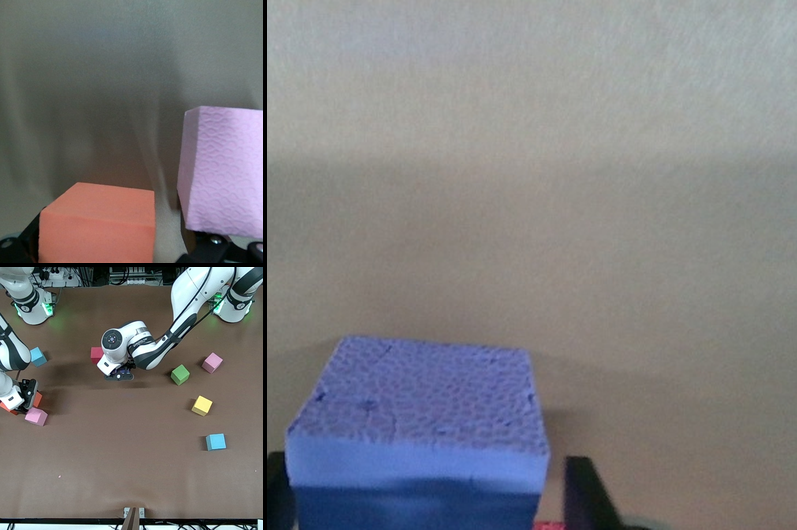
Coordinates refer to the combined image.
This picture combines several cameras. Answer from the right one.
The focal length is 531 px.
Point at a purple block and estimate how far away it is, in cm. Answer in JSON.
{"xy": [419, 469], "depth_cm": 11.9}
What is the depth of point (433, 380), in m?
0.146
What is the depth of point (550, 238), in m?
0.159
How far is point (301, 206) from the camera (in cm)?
15.8
